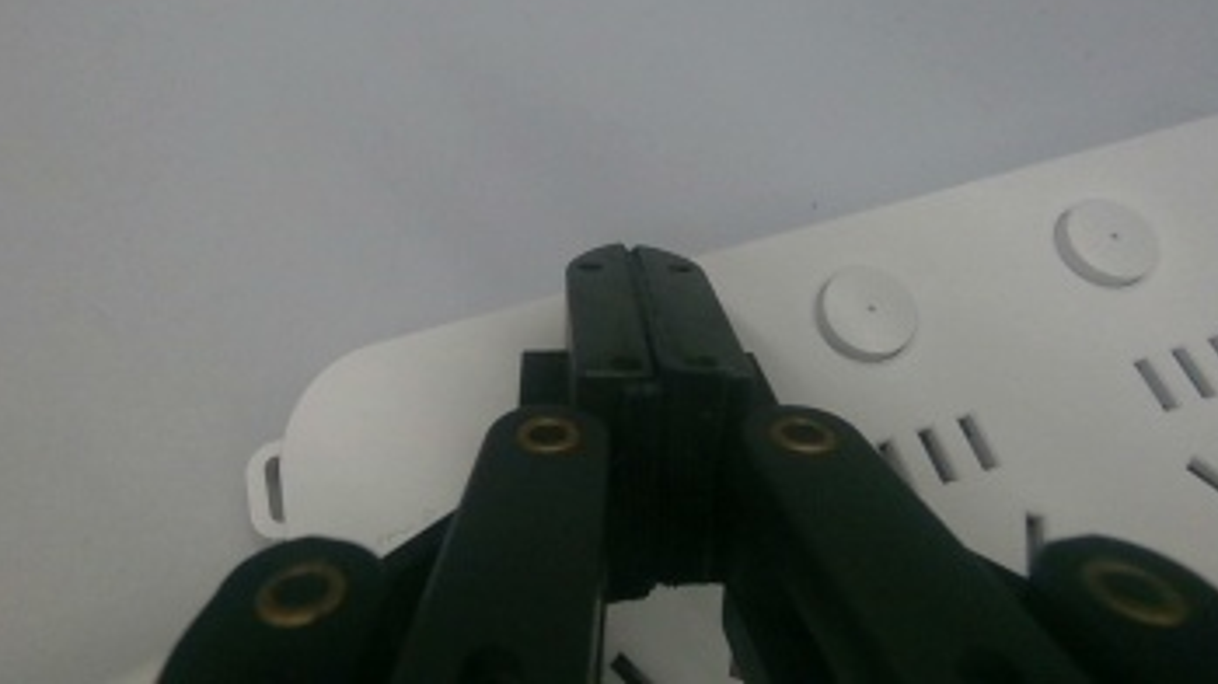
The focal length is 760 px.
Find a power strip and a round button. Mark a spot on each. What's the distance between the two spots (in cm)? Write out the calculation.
Power strip: pixel (1031, 319), depth ≈ 11.9 cm
Round button: pixel (867, 305), depth ≈ 11.8 cm
Difference in the image plane ≈ 2.7 cm
Depth difference = 11.9 - 11.8 = 0.1 cm
Straight-line distance = sqrt(difference in the image plane^2 + depth difference^2) = sqrt(2.7^2 + 0.1^2) = 2.7 cm
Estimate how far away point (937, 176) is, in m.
0.171
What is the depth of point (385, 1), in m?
0.192
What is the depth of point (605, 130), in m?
0.175
